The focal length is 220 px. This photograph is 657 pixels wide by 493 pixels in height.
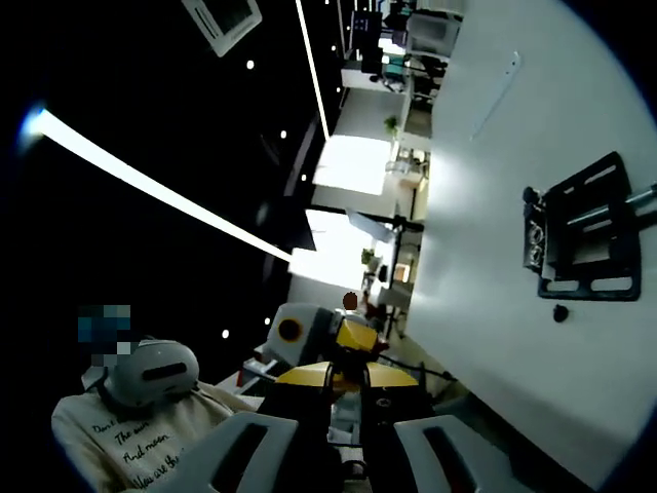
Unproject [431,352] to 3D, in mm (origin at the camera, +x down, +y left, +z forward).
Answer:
(245, -247, 502)

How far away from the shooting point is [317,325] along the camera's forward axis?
0.229 metres

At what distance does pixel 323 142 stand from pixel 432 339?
5.140 meters

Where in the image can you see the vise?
[580,236]

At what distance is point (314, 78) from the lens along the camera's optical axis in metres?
3.328

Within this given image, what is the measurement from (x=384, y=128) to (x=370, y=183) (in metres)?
1.422

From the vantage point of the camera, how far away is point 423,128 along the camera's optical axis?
278.6 cm

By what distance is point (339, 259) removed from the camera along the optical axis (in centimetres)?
466.6

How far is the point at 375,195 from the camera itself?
4.689 metres

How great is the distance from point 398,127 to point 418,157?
765 millimetres

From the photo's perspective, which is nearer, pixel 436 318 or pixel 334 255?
pixel 436 318

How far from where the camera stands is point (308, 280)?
494.2 centimetres

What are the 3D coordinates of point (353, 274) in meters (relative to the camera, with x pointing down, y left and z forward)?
(0.314, -0.332, 4.657)

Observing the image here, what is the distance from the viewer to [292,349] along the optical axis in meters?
0.222

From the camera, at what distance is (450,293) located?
1.645 feet

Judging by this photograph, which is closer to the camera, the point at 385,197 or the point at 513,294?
the point at 513,294

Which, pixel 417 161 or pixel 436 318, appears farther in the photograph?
pixel 417 161

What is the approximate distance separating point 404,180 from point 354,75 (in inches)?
113.31
